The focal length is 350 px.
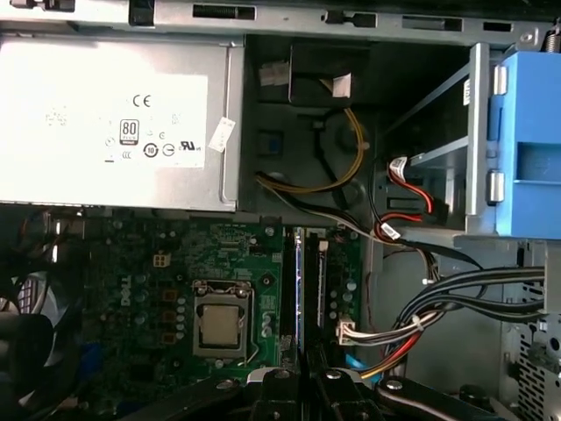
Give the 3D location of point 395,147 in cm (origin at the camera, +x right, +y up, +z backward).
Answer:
(9.1, 5.2, -27.0)

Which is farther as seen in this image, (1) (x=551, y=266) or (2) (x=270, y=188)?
(2) (x=270, y=188)

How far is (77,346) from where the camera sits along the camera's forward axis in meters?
0.248

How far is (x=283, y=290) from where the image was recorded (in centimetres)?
29.7

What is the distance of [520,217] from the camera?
14.9 centimetres

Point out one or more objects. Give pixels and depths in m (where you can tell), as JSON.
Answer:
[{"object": "ram", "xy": [300, 290]}, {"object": "green motherboard", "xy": [167, 264], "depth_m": 0.297}, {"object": "power supply", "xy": [115, 123], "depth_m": 0.159}]

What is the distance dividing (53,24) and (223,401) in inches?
6.67

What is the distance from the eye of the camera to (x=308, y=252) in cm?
28.9

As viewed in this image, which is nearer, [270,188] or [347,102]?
[347,102]

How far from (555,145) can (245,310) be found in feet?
0.777

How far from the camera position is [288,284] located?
0.297m

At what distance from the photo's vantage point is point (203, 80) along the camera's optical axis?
0.159 metres

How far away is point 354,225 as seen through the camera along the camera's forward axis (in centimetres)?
29.3

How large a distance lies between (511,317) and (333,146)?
0.186m

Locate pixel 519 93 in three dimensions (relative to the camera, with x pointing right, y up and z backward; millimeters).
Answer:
(104, 53, -149)

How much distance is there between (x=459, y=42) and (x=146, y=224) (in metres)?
0.259

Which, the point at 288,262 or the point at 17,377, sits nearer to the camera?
the point at 17,377

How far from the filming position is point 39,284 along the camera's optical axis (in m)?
0.216
